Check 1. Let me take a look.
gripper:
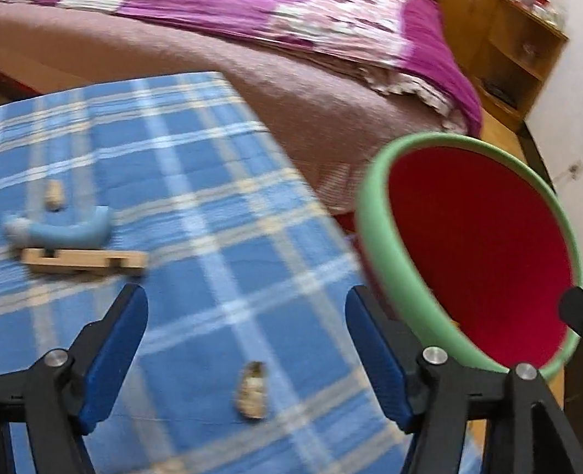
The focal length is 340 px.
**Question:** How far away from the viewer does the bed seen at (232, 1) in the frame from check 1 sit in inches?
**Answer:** approximately 24.6 in

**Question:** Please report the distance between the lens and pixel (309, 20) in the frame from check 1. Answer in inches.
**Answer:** approximately 23.7 in

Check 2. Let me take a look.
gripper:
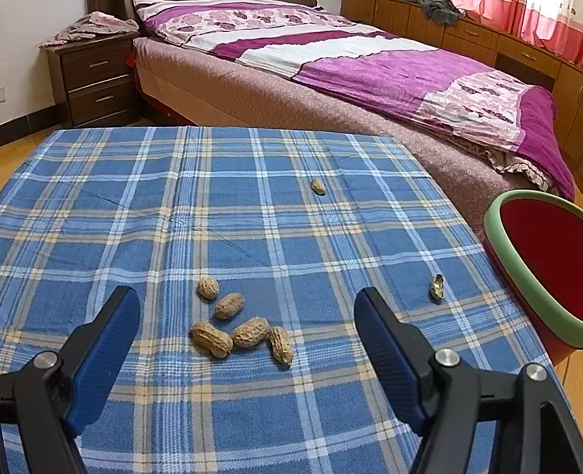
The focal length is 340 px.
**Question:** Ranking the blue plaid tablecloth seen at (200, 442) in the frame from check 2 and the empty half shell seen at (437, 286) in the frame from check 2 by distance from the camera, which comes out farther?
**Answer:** the empty half shell

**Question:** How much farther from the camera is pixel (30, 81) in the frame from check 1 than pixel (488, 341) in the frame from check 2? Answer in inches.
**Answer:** 21.9 in

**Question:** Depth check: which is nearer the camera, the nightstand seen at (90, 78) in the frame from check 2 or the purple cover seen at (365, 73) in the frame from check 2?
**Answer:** the purple cover

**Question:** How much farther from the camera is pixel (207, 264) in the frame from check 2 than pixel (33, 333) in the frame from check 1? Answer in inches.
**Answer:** 5.8 in

